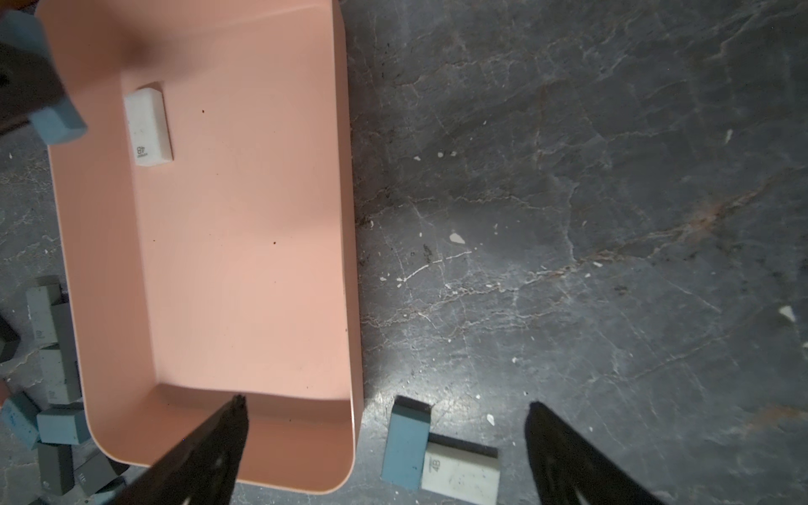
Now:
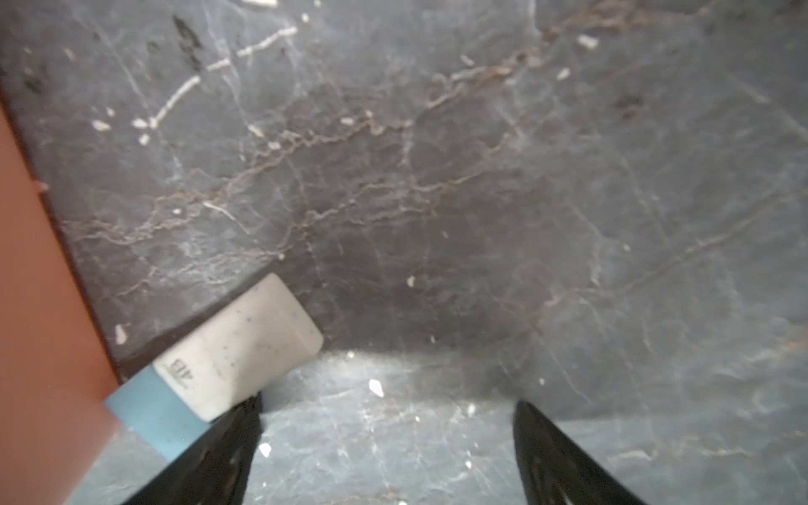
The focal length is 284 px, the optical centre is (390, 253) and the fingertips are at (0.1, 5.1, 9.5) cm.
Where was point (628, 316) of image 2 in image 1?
[639, 393]
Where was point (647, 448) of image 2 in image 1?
[669, 490]
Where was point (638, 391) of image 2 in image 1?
[654, 444]
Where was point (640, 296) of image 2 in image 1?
[644, 383]
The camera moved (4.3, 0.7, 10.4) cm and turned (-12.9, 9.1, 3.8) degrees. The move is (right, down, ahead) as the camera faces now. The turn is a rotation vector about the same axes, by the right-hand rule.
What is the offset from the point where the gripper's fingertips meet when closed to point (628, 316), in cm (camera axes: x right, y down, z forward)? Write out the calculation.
Match in image 1: (639, 393)
Lens distortion: small
With the camera's turn undone = (639, 393) rotated by (12.9, -9.1, -3.8) degrees = (560, 298)
Parallax in x = 560 − 628 = -68 px
Pixels from centre = 560 − 390 = 170 px
Depth = (focal length × move right − pixels from centre × move ahead) / parallax = (284 × 4.3 − 170 × 10.4) / (-68) = (1221.2 − 1768) / (-68) = -546.8 / (-68) = 8.0 cm
Right of the camera = (x − centre x) × depth / focal length = (628 − 390) × 8.0 / 284 = 6.7 cm
Down from the camera = (y − centre y) × depth / focal length = (316 − 253) × 8.0 / 284 = 1.8 cm
From the fingertips = (right, down, depth) − fingertips = (6.7, 1.8, 8.0) − (0.1, 5.1, 9.5) = (6.6, -3.3, -1.5) cm
Between the fingers? no
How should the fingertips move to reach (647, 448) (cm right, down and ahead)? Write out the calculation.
Match in image 1: (669, 490)
Lens distortion: small, but non-square pixels can throw off triangulation
Depth ≈ 10.3 cm
Right of the camera ≈ 9.4 cm
Down from the camera ≈ 6.6 cm
From the fingertips = (right, down, depth) − fingertips = (9.4, 6.6, 10.3) − (0.1, 5.1, 9.5) = (9.3, 1.5, 0.8) cm
Between the fingers? no
